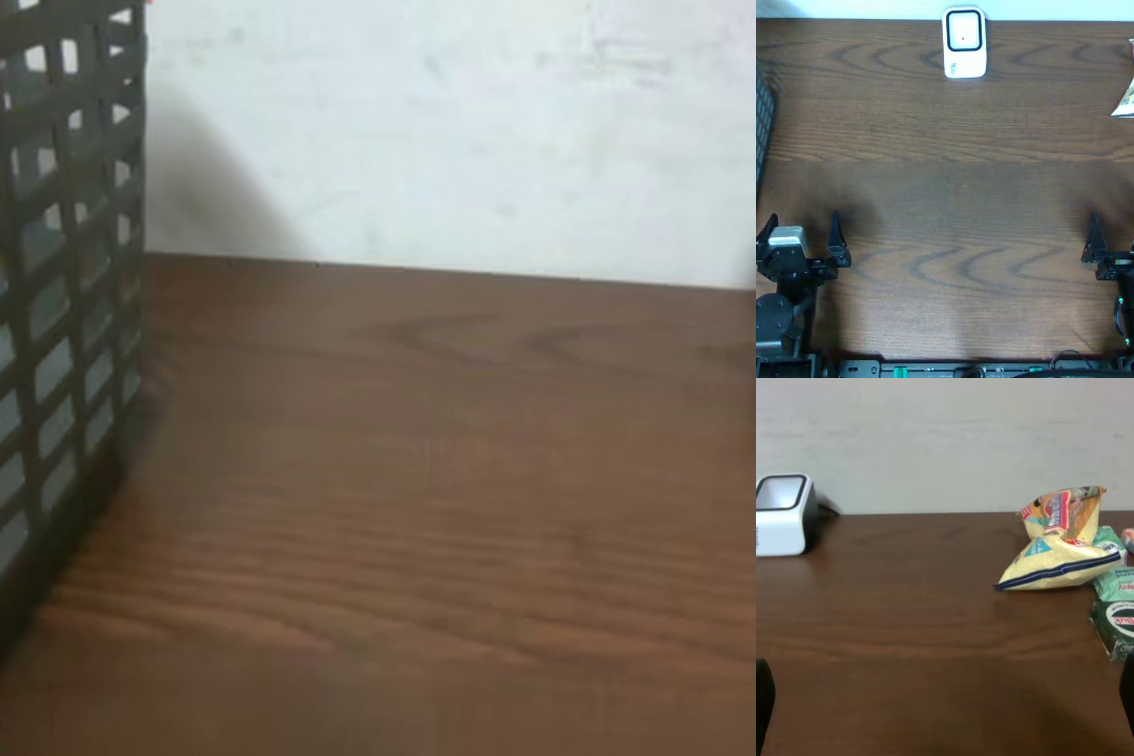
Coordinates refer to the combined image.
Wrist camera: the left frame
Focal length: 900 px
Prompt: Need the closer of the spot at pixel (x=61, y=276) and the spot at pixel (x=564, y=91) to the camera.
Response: the spot at pixel (x=61, y=276)

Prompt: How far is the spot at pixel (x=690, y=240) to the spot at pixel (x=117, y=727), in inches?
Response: 18.8 in

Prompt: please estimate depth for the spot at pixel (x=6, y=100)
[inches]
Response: 9.8 in

